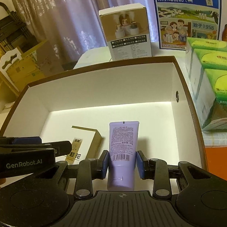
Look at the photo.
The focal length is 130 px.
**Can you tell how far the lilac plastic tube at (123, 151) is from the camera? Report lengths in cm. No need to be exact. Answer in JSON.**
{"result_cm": 14}

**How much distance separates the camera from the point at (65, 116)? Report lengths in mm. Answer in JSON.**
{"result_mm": 346}

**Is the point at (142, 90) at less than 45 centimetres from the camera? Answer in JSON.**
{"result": true}

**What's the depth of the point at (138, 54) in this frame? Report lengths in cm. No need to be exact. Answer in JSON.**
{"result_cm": 41}

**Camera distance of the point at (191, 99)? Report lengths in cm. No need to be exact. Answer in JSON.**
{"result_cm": 14}

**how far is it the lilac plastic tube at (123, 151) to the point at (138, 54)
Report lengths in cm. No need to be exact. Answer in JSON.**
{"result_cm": 36}

